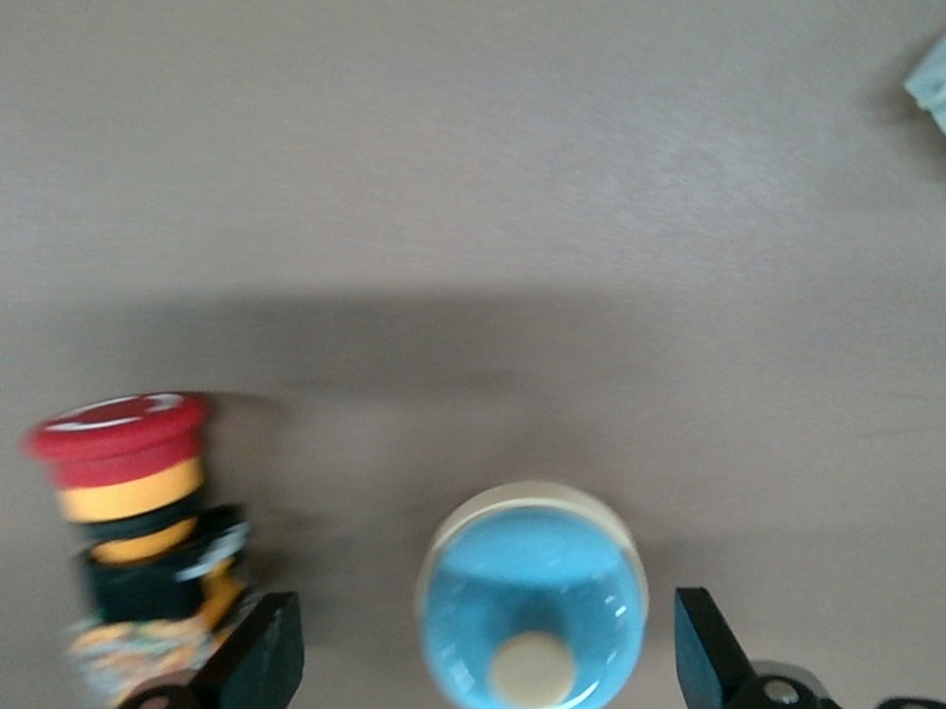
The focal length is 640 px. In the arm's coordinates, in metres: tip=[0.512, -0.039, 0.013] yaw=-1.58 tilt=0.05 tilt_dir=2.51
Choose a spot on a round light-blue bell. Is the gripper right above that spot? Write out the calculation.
Round light-blue bell: at (529, 626)
Where the gripper would land: (487, 601)
Error right in the image ≈ 0.011 m
Error up in the image ≈ 0.000 m
Image right, in the arm's axes = (cos(yaw), sin(yaw)) = (cos(-1.58), sin(-1.58)) = (-0.009, -1.000)
Image up, in the arm's axes = (-sin(yaw), cos(yaw)) = (1.000, -0.009)
Move = error right × image right + error up × image up = 0.011 × (-0.009, -1.000) + 0.000 × (1.000, -0.009) = (0.000, -0.011) m
Target = tip + move = (0.512, -0.039) + (0.000, -0.011) = (0.512, -0.050) m
Length of the move = √(0.000² + (-0.011)²) = 0.011 m
Lined up (within 0.02 m)? 0.011 < 0.02, so yes
